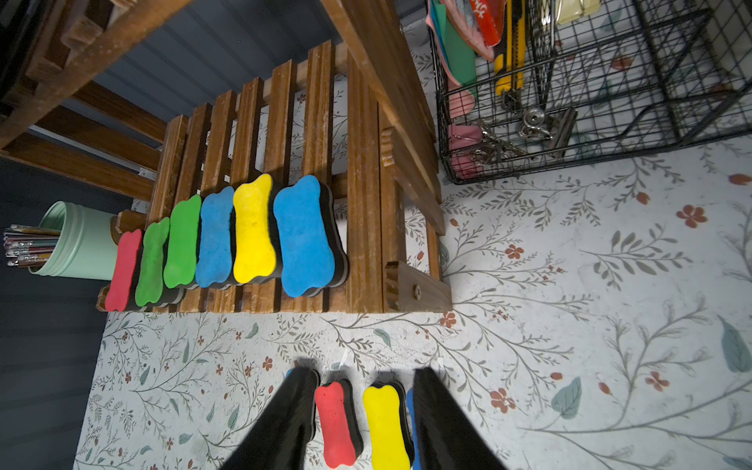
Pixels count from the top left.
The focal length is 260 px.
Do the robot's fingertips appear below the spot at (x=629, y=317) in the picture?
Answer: yes
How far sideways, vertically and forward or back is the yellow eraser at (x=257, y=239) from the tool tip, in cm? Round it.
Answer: left 8cm, up 0cm, forward 10cm
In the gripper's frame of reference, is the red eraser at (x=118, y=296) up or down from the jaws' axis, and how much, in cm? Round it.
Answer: down 7cm
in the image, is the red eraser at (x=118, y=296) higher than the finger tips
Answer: yes
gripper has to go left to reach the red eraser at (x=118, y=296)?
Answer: yes
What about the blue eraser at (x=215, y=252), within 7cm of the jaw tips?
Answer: no
